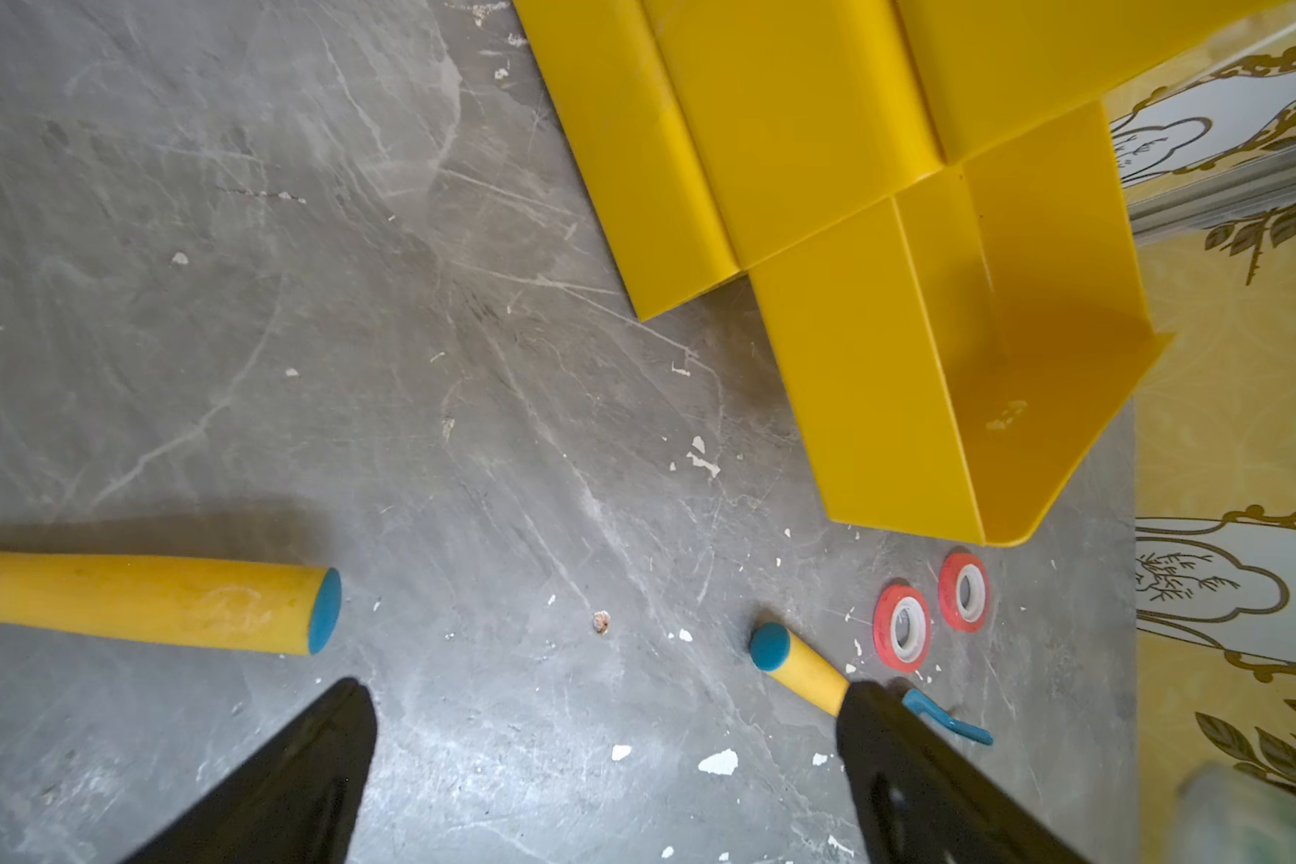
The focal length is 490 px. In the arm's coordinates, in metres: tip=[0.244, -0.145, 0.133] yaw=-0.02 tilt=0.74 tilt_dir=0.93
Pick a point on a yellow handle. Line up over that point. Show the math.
Yellow handle: pixel (126, 600)
Spot straight below the gripper: (456, 587)
Gap right in the picture ≈ -0.100 m
Gap up in the picture ≈ 0.009 m, after correcting for the viewing angle (in raw pixels, the point is below the landing spot)
Picture right, in the arm's axes = (cos(yaw), sin(yaw)) = (cos(-0.02), sin(-0.02)) = (1.000, -0.020)
Picture up, in the arm's axes = (-sin(yaw), cos(yaw)) = (0.020, 1.000)
Move = gap right × picture right + gap up × picture up = -0.100 × (1.000, -0.020) + 0.009 × (0.020, 1.000) = (-0.100, 0.011) m
Target = tip + move = (0.244, -0.145) + (-0.100, 0.011) = (0.144, -0.134) m
Distance to move = √((-0.100)² + 0.011²) = 0.101 m
Lined up before moving (within 0.02 m)? 0.101 ≥ 0.02, so no
